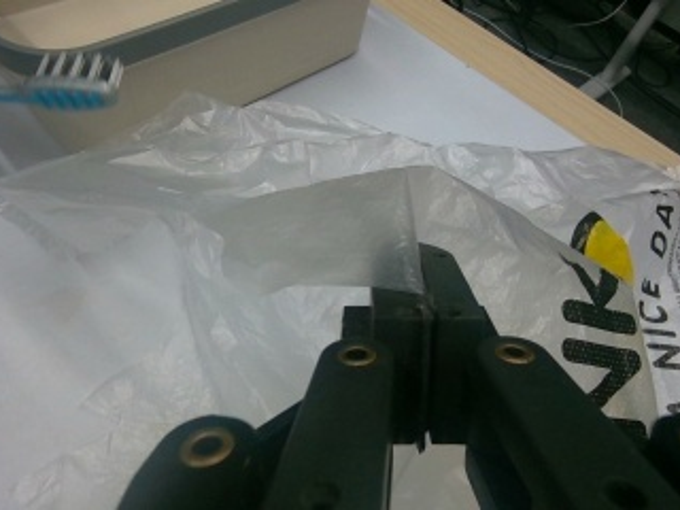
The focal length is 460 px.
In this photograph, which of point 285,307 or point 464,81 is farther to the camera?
point 464,81

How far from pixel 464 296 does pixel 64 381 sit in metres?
0.222

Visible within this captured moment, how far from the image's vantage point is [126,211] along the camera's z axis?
11.15 inches

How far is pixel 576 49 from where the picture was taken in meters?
1.609

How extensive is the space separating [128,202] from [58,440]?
5.22 inches

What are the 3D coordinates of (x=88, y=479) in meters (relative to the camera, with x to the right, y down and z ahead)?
(-0.111, 0.100, 0.211)

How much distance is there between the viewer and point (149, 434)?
0.222 metres

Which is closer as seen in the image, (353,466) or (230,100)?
(353,466)

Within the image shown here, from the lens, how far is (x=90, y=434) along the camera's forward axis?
220mm

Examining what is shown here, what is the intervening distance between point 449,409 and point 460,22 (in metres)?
0.498

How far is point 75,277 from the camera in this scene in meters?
0.261

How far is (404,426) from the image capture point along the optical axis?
0.261 ft

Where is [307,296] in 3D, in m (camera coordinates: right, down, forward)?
(-0.017, 0.023, 0.255)

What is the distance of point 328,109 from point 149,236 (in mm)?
164

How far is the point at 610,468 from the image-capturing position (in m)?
0.047

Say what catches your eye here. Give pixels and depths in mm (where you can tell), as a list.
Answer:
- plastic bag [343, 228]
- beige tray [183, 54]: 266 mm

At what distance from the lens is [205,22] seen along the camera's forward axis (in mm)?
259

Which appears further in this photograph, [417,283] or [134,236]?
[134,236]
